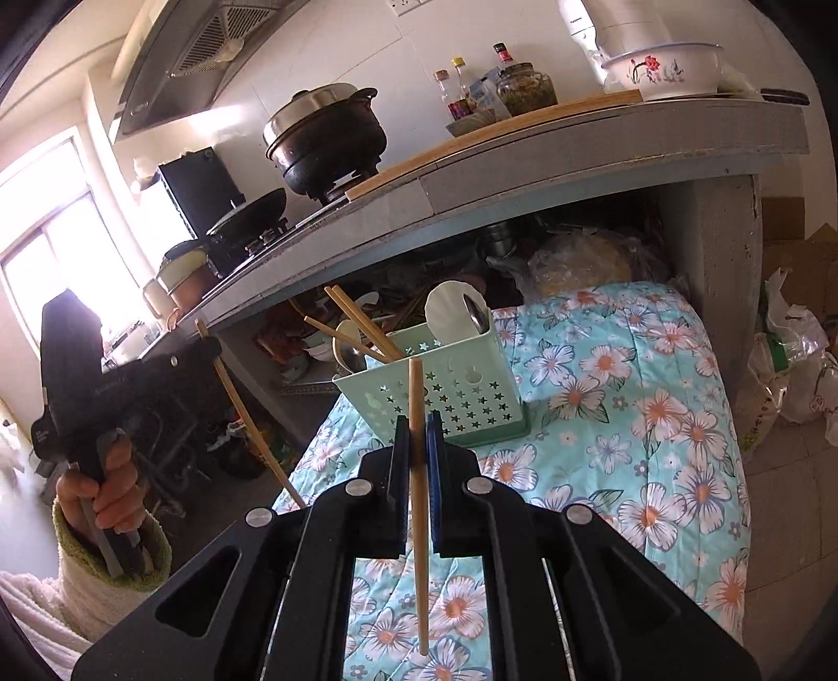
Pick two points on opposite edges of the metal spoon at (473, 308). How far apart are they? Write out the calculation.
Actual size ≈ 4.0 cm
Edge pixels: (465, 294), (486, 331)
Apparent size = √((486 - 465)² + (331 - 294)²) = 43 px
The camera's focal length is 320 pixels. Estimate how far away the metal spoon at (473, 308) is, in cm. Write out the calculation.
Distance from the camera = focal length × actual size / apparent size = 320 × 4.0 / 43 = 29.8 cm
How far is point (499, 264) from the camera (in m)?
0.695
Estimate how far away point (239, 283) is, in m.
0.677
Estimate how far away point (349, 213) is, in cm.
46.1
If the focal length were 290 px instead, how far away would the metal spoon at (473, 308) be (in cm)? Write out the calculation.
Distance from the camera = focal length × actual size / apparent size = 290 × 4.0 / 43 = 27.0 cm
